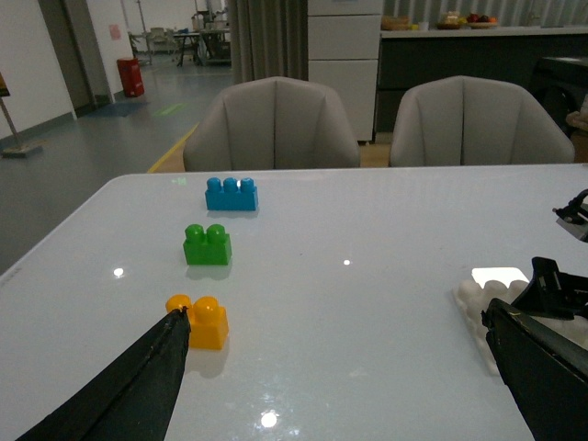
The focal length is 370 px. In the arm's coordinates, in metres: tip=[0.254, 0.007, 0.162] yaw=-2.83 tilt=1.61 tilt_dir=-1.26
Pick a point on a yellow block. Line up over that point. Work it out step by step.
Yellow block: at (204, 320)
Going straight down, the gripper lands: below the picture
Gap right in the picture ≈ -0.099 m
Gap up in the picture ≈ 0.222 m
Picture right, in the arm's axes = (cos(yaw), sin(yaw)) = (cos(-2.83), sin(-2.83)) = (-0.952, -0.307)
Picture up, in the arm's axes = (-sin(yaw), cos(yaw)) = (0.307, -0.952)
Move = gap right * picture right + gap up * picture up = -0.099 * (-0.952, -0.307) + 0.222 * (0.307, -0.952) = (0.162, -0.181) m
Target = tip + move = (0.254, 0.007) + (0.162, -0.181) = (0.416, -0.174) m
Length of the move = sqrt(0.162^2 + (-0.181)^2) = 0.243 m
Lined up already (within 0.02 m)? 0.243 >= 0.02, so no
